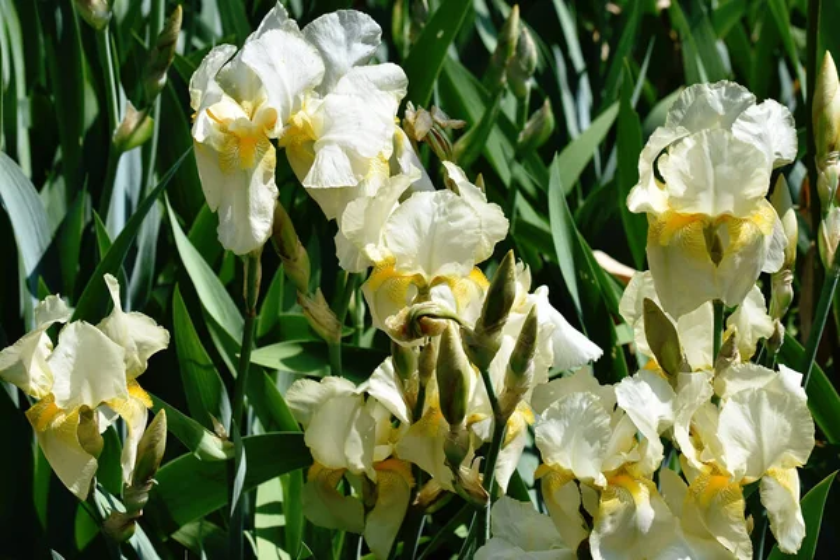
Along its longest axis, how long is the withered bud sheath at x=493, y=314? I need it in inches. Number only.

2.2

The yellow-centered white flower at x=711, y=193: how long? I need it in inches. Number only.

4.4

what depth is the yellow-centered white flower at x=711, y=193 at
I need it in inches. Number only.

34.3

